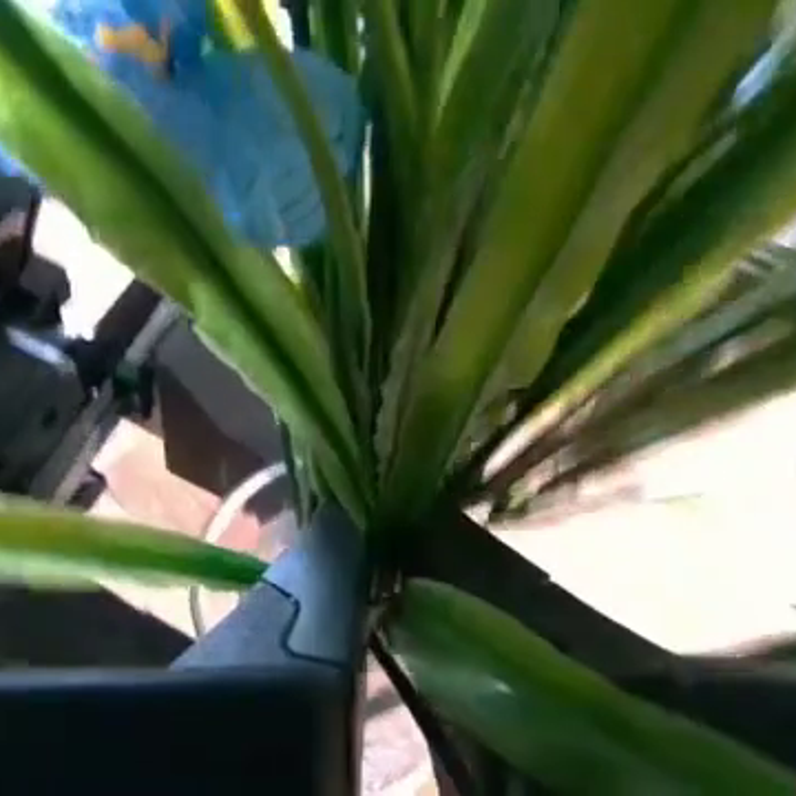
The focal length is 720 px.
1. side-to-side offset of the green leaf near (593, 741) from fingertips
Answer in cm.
right: 0.6
